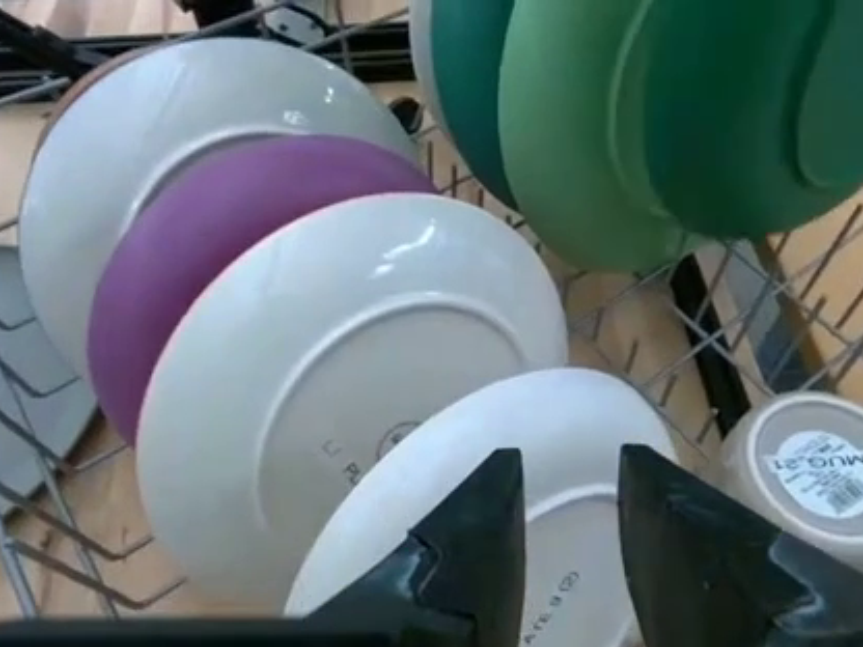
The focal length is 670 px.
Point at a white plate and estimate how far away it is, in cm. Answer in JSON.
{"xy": [382, 310], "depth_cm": 26.4}
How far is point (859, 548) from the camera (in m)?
0.294
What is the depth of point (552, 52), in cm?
33.5
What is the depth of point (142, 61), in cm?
29.7
